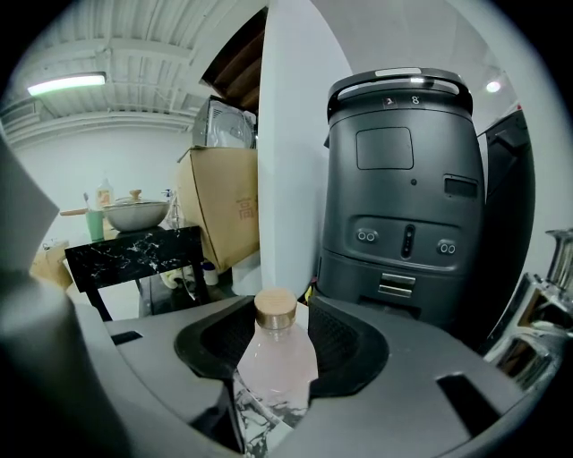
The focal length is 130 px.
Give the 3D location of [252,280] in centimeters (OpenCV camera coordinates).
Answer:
(-21.5, 34.0, 85.5)

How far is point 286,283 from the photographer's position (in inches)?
24.05

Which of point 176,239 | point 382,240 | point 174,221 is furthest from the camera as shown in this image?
point 174,221

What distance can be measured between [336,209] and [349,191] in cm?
7.8

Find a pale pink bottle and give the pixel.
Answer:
[277, 362]

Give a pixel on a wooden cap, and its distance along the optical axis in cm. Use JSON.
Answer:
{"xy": [275, 309], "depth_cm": 8.1}

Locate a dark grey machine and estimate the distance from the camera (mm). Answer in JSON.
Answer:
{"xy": [399, 196], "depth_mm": 293}

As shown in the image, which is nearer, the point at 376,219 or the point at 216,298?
the point at 376,219

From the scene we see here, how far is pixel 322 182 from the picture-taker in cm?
75.5

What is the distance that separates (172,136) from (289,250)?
315.7 centimetres

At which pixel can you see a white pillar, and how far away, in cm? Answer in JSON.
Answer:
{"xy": [292, 142], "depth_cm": 51.2}

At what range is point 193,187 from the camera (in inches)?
15.99

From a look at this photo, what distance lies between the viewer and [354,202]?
38.5 centimetres

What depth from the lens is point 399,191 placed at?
0.291 m

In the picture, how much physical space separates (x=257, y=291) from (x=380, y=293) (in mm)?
770

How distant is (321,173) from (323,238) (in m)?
0.418

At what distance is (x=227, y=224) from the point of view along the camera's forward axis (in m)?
0.499

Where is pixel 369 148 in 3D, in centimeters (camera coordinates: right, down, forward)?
(24.1, -23.4, 32.0)

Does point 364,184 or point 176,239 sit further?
point 176,239

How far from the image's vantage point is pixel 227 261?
1.745ft

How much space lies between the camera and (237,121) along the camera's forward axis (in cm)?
111.6
